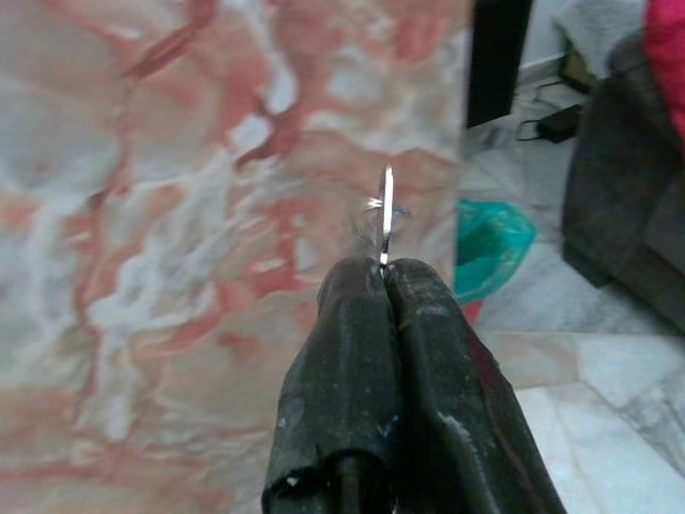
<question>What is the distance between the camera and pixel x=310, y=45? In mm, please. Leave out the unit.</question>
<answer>268</answer>
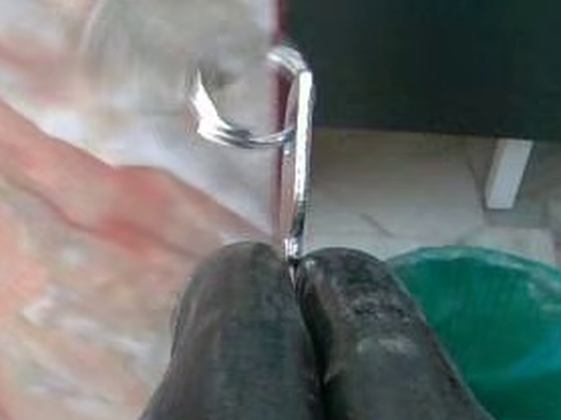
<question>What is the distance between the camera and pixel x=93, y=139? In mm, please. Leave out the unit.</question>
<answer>310</answer>
